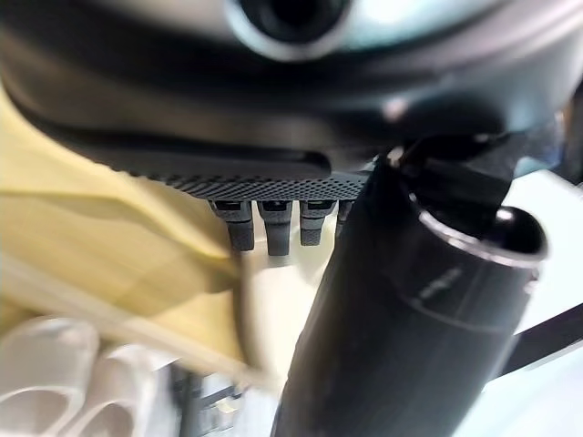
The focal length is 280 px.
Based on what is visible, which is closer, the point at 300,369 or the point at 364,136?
the point at 364,136

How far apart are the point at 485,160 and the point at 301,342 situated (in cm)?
6.5

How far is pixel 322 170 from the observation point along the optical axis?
0.066m

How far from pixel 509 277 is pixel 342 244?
33mm

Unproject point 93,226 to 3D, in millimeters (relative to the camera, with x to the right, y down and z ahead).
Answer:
(-118, -3, 158)

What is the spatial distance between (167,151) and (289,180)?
0.031 meters

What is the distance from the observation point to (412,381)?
6.2cm

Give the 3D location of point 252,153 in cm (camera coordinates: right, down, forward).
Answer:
(-1.1, -1.7, 5.9)

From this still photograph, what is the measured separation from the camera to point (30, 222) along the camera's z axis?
0.463 ft

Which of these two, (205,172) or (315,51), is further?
(205,172)

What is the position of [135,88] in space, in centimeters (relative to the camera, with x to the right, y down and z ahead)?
(-3.0, -2.5, 4.9)

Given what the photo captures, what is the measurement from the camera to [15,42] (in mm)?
42

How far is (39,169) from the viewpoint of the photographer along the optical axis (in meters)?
0.148

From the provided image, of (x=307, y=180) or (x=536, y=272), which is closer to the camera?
(x=536, y=272)

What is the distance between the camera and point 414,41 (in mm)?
43

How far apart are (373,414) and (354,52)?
0.078 m

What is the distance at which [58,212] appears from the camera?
149 mm

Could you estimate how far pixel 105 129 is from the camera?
56 millimetres

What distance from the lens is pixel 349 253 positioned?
0.211 ft
